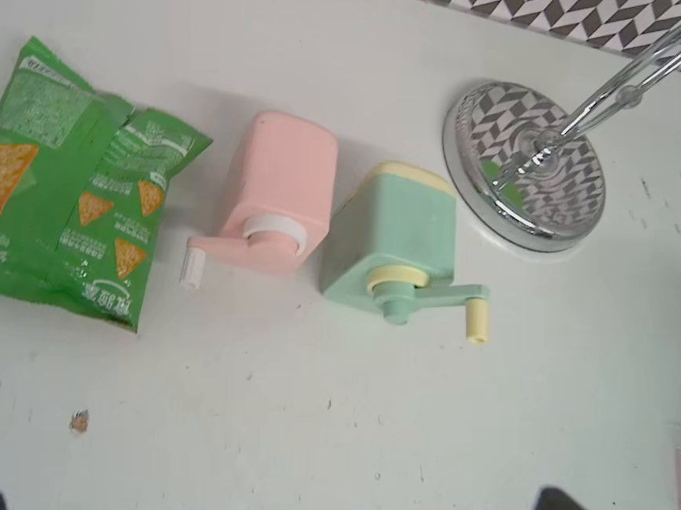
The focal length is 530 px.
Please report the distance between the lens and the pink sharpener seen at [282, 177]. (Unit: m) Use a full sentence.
The distance from the camera to the pink sharpener seen at [282, 177] is 0.296 meters.
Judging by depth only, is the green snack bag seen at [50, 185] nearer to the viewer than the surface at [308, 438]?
yes
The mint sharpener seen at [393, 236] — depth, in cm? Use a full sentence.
The mint sharpener seen at [393, 236] sits 31.0 centimeters from the camera.
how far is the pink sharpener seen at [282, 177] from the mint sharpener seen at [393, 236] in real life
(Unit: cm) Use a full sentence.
Taking depth into account, the mint sharpener seen at [393, 236] and the pink sharpener seen at [282, 177] are 6.8 centimeters apart.
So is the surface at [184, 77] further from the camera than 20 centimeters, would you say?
yes
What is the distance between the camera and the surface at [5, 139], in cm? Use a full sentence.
From the lens, the surface at [5, 139] is about 25.9 centimeters away.
